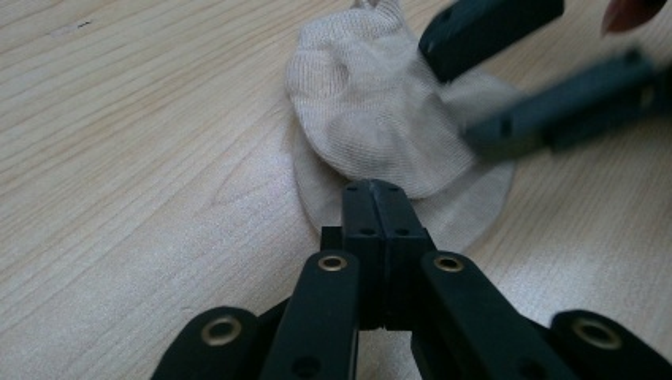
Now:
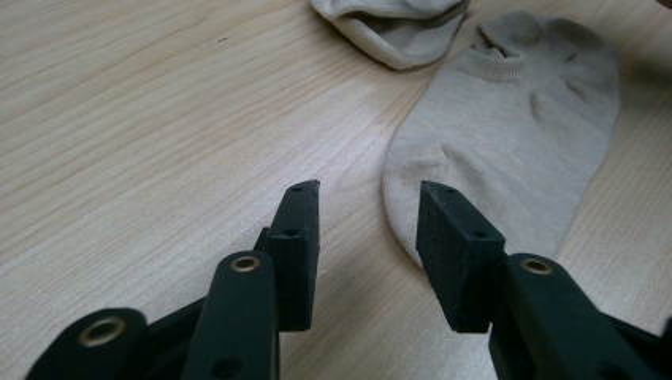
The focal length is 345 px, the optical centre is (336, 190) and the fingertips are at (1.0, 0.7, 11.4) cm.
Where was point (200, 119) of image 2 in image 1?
[43, 125]
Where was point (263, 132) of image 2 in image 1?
[126, 136]
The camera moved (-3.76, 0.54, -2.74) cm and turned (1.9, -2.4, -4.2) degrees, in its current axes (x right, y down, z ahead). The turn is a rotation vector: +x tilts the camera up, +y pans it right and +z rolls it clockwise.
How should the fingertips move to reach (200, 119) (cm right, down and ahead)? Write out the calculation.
In image 1: (43, 125)
Lens distortion: small
Without the rotation = (43, 125) rotated by (-1.9, 2.4, 4.2) degrees = (74, 119)
Shift in x = 74 − 200 = -126 px
Pixels from centre = 74 − 336 = -262 px
Depth = (focal length × move right − pixels from centre × move ahead) / shift = (345 × (-3.76) − (-262) × (-2.74)) / (-126) = (-1297.2 − 717.88) / (-126) = -2015.08 / (-126) = 16.0 cm
Right of the camera = (x − centre x) × depth / focal length = (200 − 336) × 16.0 / 345 = -6.3 cm
Down from the camera = (y − centre y) × depth / focal length = (119 − 190) × 16.0 / 345 = -3.3 cm
From the fingertips = (right, down, depth) − fingertips = (-6.3, -3.3, 16.0) − (1.0, 0.7, 11.4) = (-7.3, -4.0, 4.6) cm
Would closing now pinch that exact spot? no
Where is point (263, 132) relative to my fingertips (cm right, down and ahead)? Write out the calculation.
In image 1: (126, 136)
Lens distortion: small
Without the rotation = (126, 136) rotated by (-1.9, 2.4, 4.2) degrees = (150, 135)
Shift in x = 150 − 263 = -113 px
Pixels from centre = 150 − 336 = -186 px
Depth = (focal length × move right − pixels from centre × move ahead) / shift = (345 × (-3.76) − (-186) × (-2.74)) / (-113) = (-1297.2 − 509.64) / (-113) = -1806.84 / (-113) = 16.0 cm
Right of the camera = (x − centre x) × depth / focal length = (263 − 336) × 16.0 / 345 = -3.4 cm
Down from the camera = (y − centre y) × depth / focal length = (132 − 190) × 16.0 / 345 = -2.7 cm
From the fingertips = (right, down, depth) − fingertips = (-3.4, -2.7, 16.0) − (1.0, 0.7, 11.4) = (-4.4, -3.4, 4.6) cm
Would closing now pinch that exact spot? no
